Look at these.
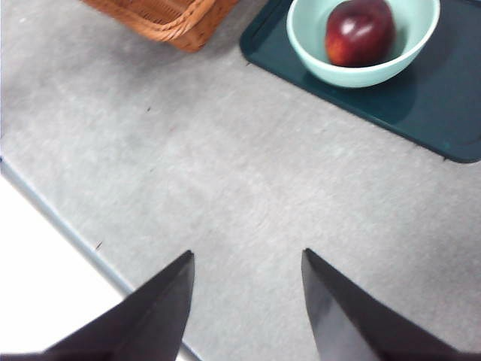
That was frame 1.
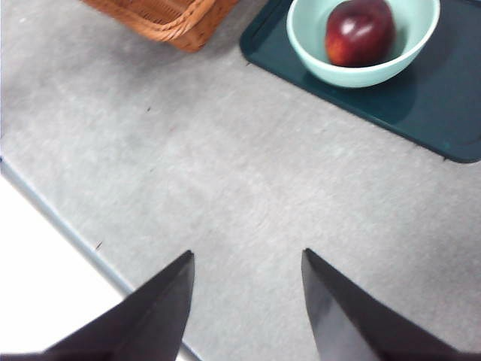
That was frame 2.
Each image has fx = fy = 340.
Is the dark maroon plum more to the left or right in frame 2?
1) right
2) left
1)
